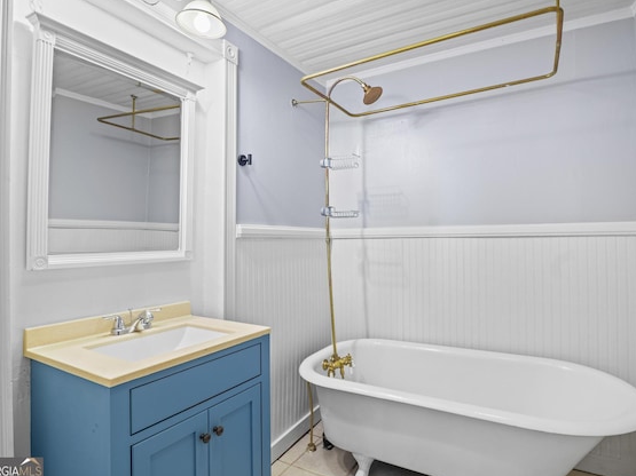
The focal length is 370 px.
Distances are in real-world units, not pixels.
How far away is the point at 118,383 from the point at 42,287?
0.57 metres

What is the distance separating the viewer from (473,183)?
2.24 m

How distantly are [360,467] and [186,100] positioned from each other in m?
2.03

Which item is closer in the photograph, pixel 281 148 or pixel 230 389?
pixel 230 389

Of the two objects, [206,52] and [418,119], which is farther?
[418,119]

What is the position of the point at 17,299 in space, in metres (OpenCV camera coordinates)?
(-0.99, 0.20, 1.26)

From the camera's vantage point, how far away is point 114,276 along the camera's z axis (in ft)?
5.04

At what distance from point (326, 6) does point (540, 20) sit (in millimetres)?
1209

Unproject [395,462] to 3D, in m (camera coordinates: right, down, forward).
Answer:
(0.37, 1.06, 1.70)

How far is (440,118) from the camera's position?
2.35 metres

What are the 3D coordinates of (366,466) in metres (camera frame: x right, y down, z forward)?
(0.24, 1.14, 1.81)

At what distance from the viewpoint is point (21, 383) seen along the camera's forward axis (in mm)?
1264

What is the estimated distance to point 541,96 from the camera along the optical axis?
81.1 inches

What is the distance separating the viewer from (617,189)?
1873mm

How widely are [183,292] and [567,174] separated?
7.11ft

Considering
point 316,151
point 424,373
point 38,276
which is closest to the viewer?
point 38,276

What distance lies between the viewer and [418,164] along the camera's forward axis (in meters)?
2.42

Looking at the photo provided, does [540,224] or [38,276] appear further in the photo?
[540,224]

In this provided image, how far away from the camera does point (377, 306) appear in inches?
100

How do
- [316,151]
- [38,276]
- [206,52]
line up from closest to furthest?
[38,276] → [206,52] → [316,151]

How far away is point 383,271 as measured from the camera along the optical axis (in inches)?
99.6

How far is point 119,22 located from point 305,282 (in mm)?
1668

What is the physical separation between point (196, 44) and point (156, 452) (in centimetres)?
171
